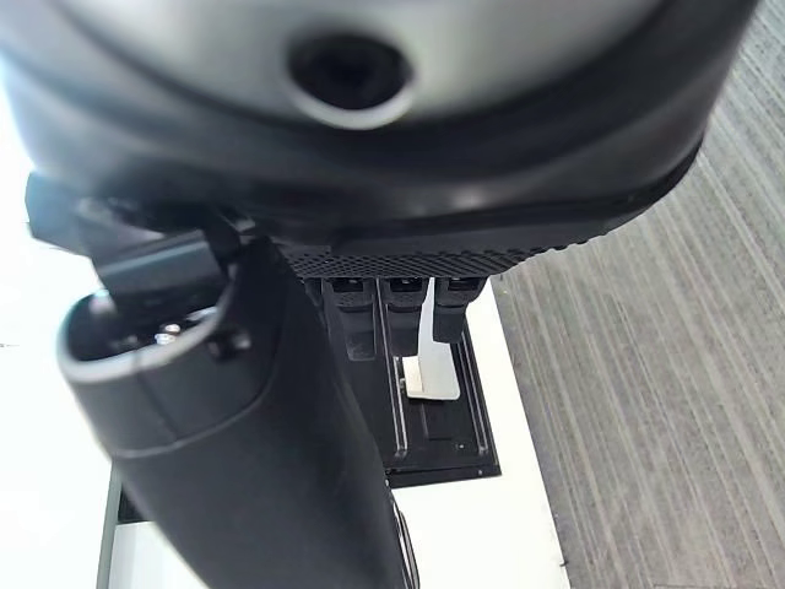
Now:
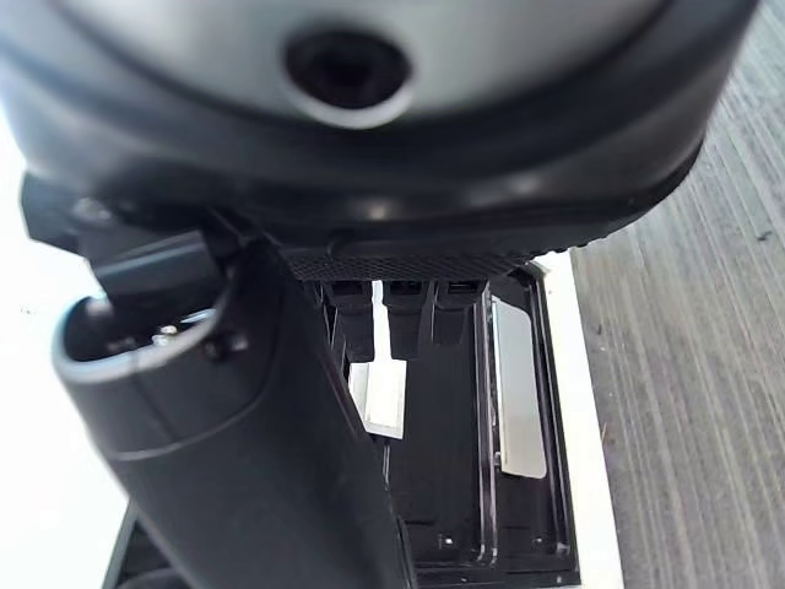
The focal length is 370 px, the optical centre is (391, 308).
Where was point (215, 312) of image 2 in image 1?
on the gripper
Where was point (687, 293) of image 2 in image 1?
hidden
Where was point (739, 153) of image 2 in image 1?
hidden
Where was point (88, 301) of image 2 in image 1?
on the gripper
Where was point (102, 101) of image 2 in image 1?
on the gripper
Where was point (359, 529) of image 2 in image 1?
on the gripper
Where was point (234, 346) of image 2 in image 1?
on the gripper
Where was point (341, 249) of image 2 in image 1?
on the gripper
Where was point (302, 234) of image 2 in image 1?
on the gripper
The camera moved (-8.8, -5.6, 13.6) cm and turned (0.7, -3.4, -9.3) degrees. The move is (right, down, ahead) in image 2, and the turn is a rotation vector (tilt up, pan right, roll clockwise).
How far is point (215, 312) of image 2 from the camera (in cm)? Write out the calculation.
In image 1: it moves with the camera, so can't triangulate
Depth by eye ≈ 4.9 cm
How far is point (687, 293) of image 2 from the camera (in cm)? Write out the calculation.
In image 1: hidden, so can't triangulate
Depth by eye ≈ 66.1 cm
